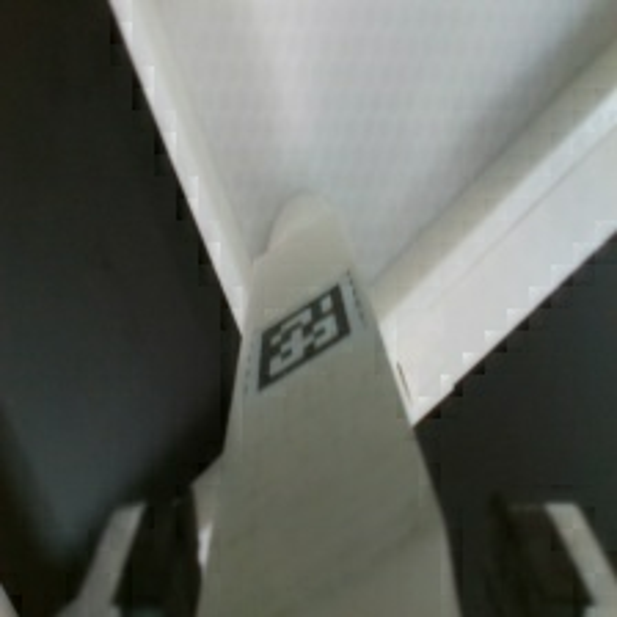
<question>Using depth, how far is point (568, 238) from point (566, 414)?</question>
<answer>69 mm.</answer>
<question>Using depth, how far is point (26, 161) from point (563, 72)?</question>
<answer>212 mm.</answer>
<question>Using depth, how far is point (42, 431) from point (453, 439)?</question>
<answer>184 mm.</answer>
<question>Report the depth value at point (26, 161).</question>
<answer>170 mm.</answer>
